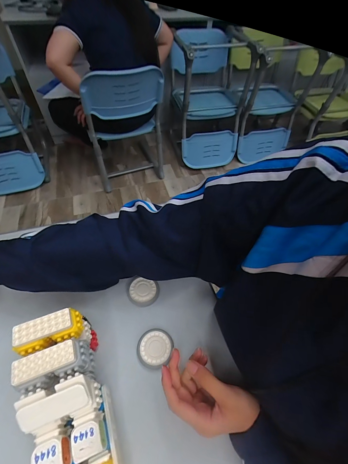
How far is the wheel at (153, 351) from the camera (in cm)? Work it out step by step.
Edges: (155, 328), (155, 369)
True size: about 6.7 cm
Apparent size = 369 - 328 = 41 px
Focal length: about 230 px
Distance from the camera = focal length * true size / apparent size = 230 * 6.7 / 41 = 37.6 cm
